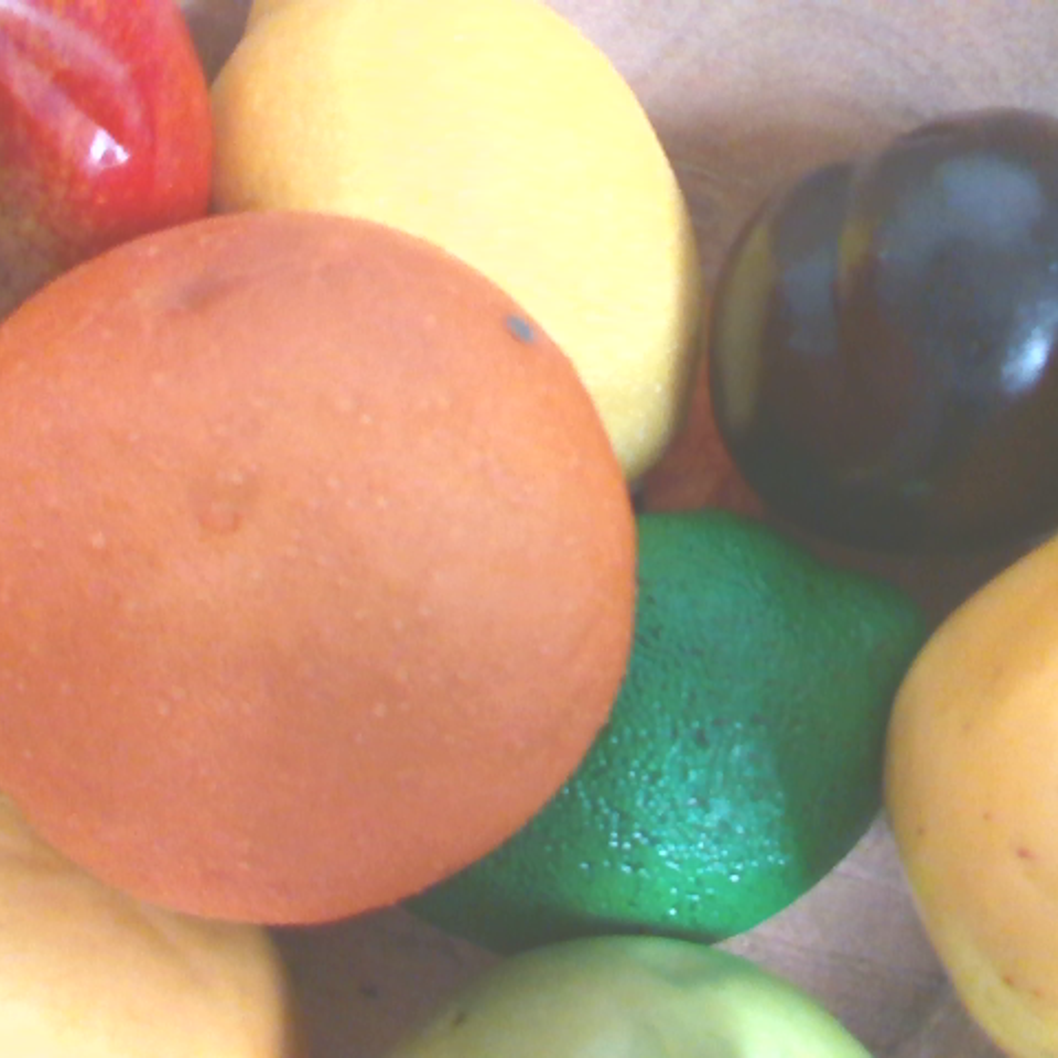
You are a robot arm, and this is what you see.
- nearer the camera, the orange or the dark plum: the orange
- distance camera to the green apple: 15.1 centimeters
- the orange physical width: 6.7 centimeters
